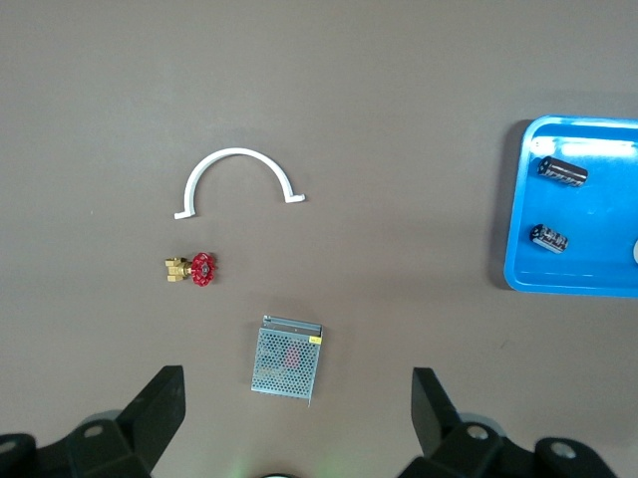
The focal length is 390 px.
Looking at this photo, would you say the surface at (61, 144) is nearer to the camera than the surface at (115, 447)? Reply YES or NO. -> NO
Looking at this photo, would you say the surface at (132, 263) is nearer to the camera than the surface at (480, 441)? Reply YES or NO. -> NO
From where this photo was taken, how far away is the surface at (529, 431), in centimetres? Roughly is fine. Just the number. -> 66
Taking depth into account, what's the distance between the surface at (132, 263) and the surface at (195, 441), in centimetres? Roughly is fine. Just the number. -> 33
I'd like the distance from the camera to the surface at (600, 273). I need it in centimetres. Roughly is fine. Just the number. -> 61
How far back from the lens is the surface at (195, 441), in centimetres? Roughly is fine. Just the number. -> 68
